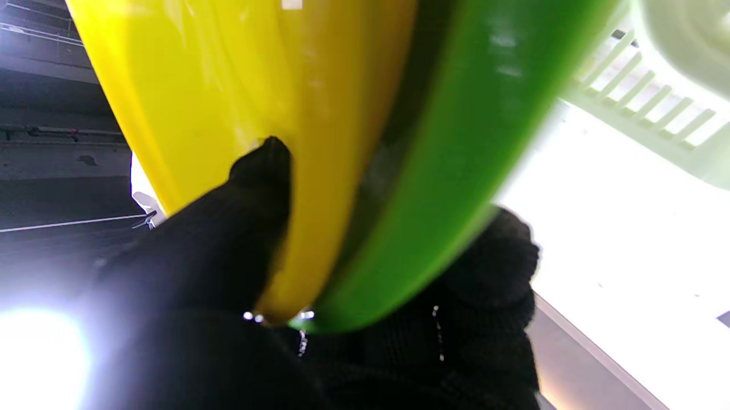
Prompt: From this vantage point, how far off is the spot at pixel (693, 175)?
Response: Approx. 11.8 inches

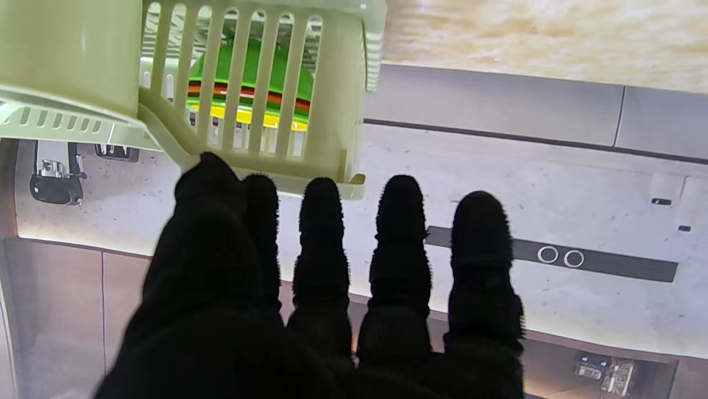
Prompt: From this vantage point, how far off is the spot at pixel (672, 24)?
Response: Approx. 10.1 inches

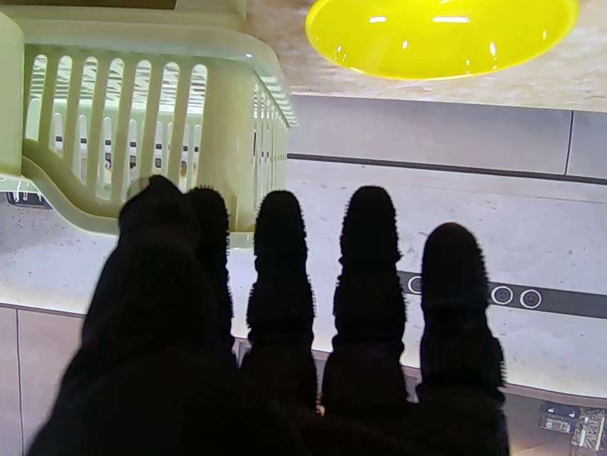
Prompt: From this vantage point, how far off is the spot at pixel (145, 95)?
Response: Approx. 9.6 inches

